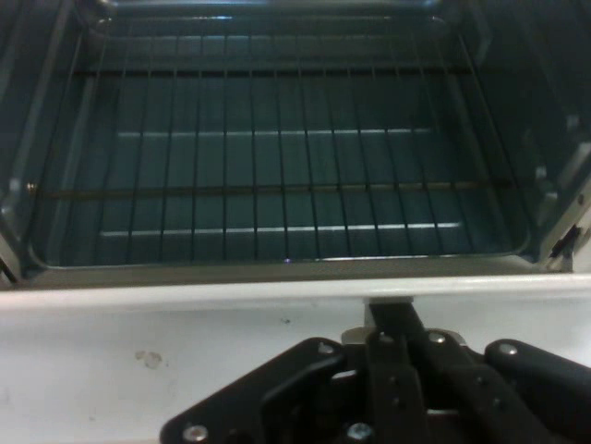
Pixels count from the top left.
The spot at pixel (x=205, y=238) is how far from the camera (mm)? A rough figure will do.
408
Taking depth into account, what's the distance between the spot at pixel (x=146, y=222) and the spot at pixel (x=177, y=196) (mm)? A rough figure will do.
31
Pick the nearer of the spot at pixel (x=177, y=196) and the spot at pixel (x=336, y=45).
spot at pixel (x=177, y=196)
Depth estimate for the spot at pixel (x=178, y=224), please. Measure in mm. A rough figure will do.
415
